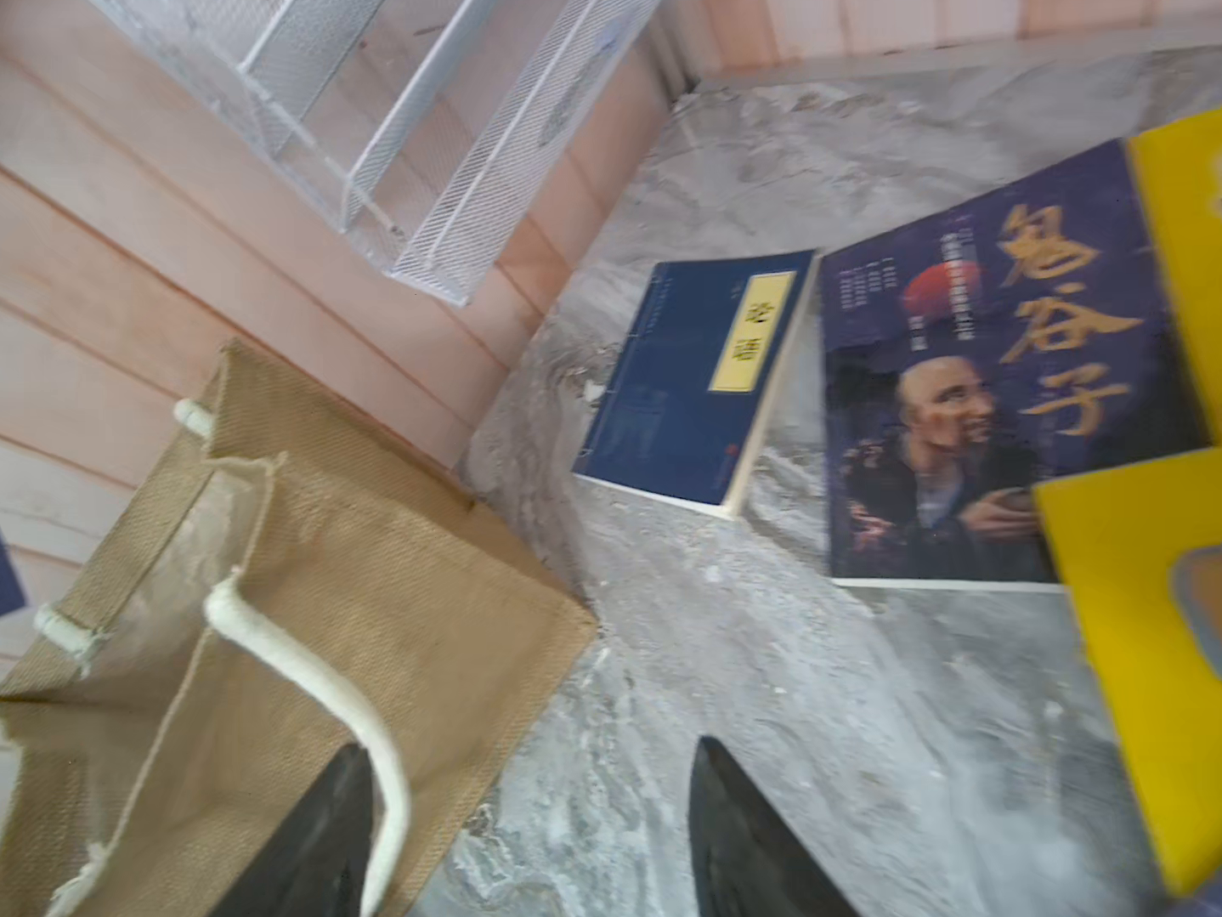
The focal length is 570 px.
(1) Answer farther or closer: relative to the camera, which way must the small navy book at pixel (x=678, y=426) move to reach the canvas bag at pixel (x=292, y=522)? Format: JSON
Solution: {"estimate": "closer"}
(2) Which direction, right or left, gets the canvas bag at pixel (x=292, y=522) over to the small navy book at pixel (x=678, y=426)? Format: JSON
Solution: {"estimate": "right"}
